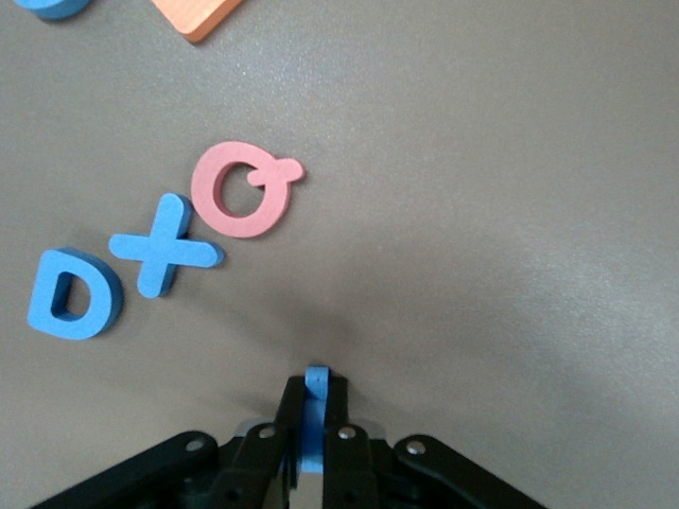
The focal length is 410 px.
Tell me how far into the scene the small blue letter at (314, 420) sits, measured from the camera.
14.4cm
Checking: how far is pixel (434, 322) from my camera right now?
15.3cm
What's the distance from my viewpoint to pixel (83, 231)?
14.9cm
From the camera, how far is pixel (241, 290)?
15.2cm
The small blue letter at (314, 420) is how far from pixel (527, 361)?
8.2cm
